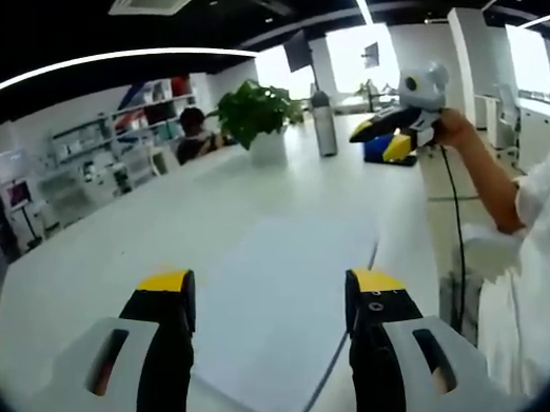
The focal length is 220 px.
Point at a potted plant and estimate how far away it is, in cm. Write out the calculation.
Position in the image: (253, 113)
Opposite edges: (239, 143), (288, 94)
Size in pixels = sqrt((288 - 239)^2 + (143 - 94)^2) = 69 px
Actual size ≈ 26.0 cm
Depth = focal length * actual size / size in pixels = 220 * 26.0 / 69 = 82.9 cm
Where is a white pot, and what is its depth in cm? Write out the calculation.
Position in the image: (268, 148)
Opposite edges: (249, 151), (285, 146)
Size in pixels = sqrt((285 - 249)^2 + (151 - 146)^2) = 36 px
Actual size ≈ 14.0 cm
Depth = focal length * actual size / size in pixels = 220 * 14.0 / 36 = 85.6 cm
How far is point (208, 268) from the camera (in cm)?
34.8
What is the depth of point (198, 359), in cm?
17.7
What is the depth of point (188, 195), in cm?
74.5
